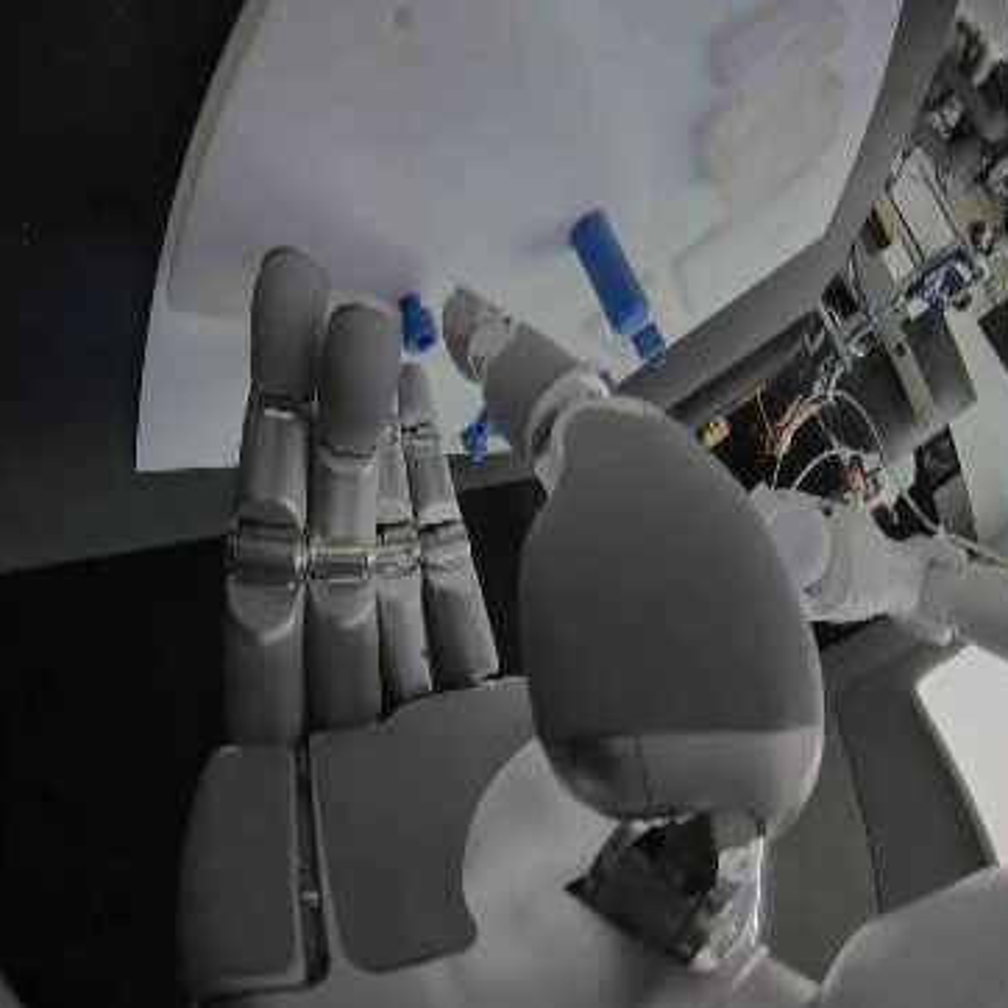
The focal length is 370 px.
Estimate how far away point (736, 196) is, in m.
0.164
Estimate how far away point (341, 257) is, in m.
0.103
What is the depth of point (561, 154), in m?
0.108
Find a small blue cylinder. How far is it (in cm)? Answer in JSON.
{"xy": [594, 243], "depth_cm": 13.0}
